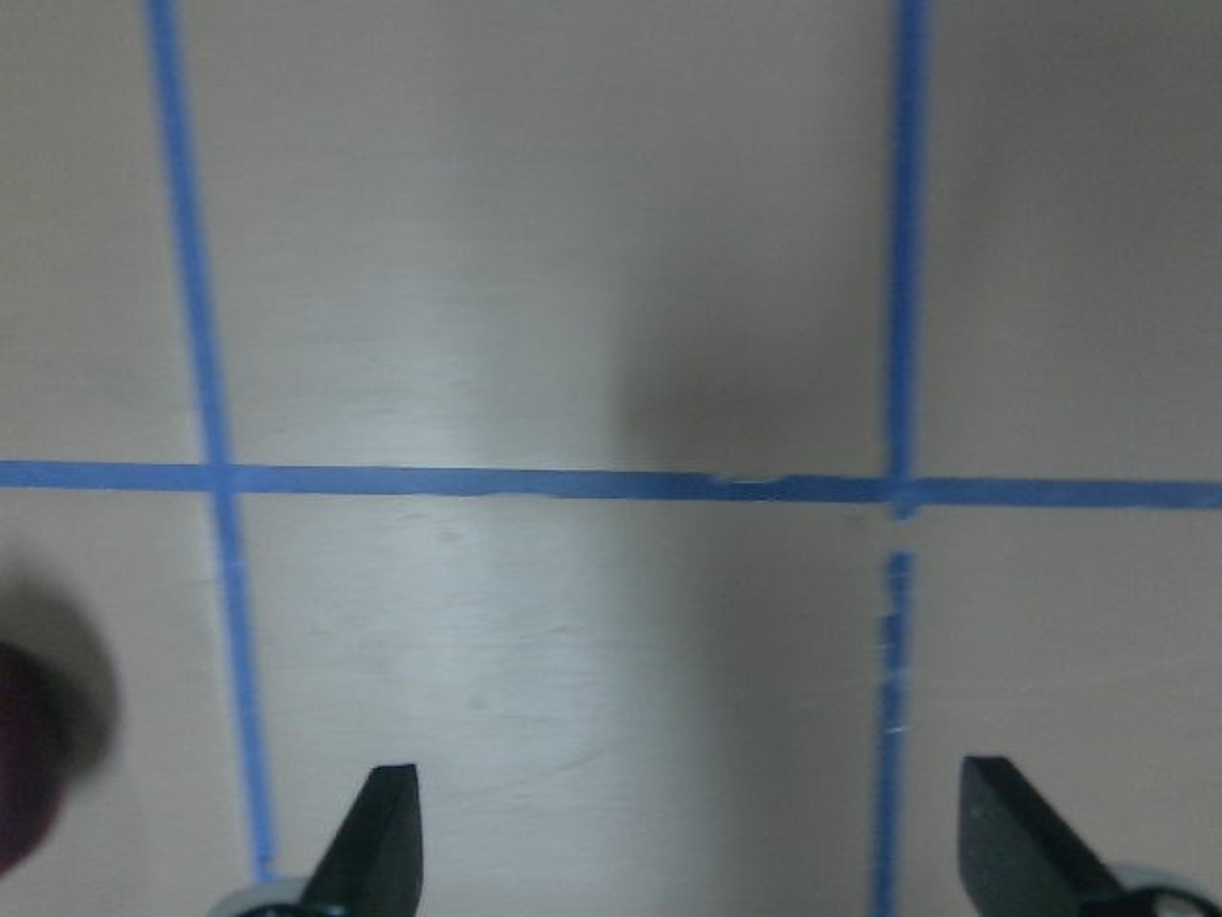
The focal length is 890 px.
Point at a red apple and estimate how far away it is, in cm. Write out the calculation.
Position in the image: (31, 725)
Edges: (34, 661), (34, 849)
Size in the image = 849 - 661 = 188 px
True size ≈ 6.5 cm
Depth = focal length × true size / size in the image = 890 × 6.5 / 188 = 30.8 cm
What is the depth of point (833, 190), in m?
0.275
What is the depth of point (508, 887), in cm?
34.0
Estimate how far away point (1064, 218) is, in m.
0.275
